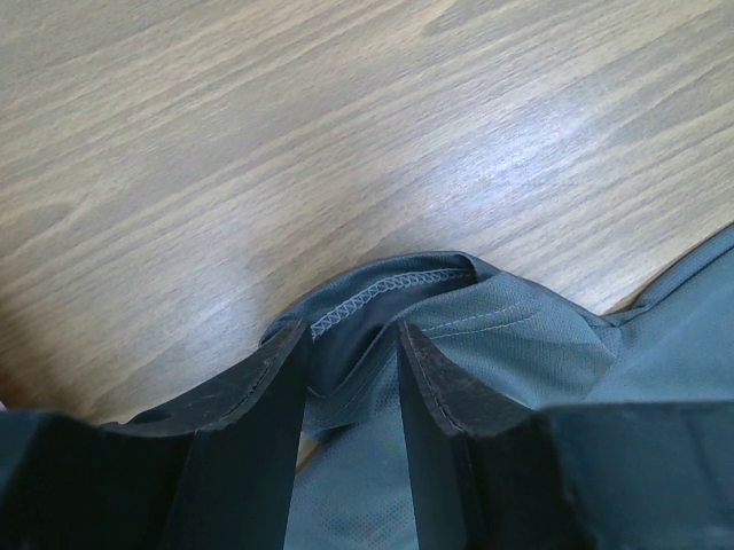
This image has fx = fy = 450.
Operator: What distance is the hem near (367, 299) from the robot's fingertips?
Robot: around 2.3 cm
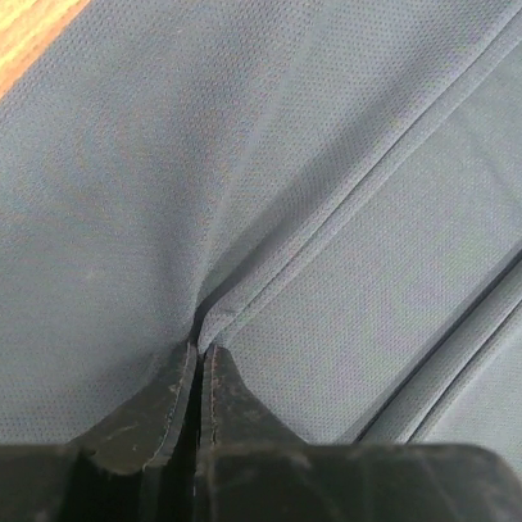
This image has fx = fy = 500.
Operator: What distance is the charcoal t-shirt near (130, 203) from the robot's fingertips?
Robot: around 4.8 cm
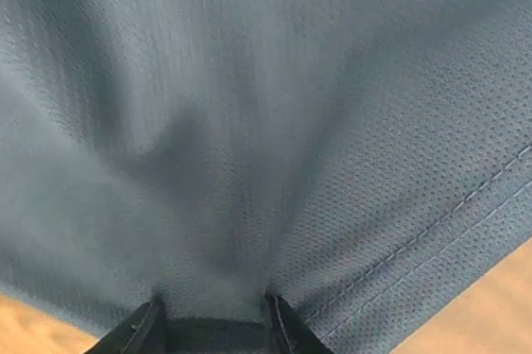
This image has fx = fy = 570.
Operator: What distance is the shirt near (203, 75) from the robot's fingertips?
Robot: around 6.4 cm
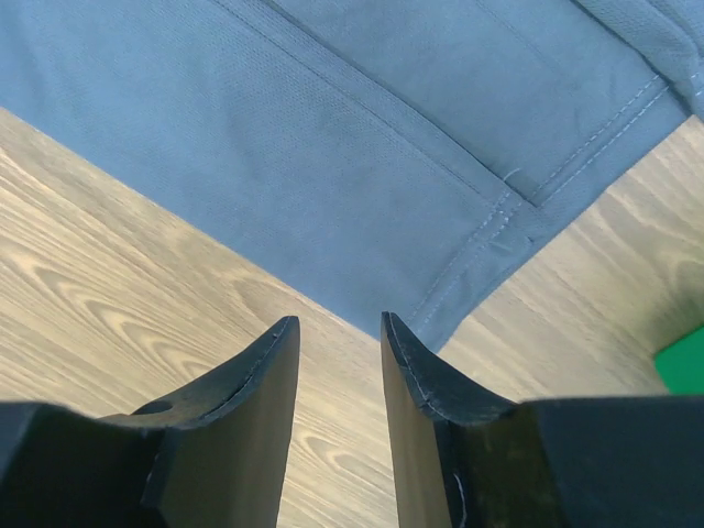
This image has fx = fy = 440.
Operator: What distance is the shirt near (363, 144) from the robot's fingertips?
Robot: around 7.5 cm
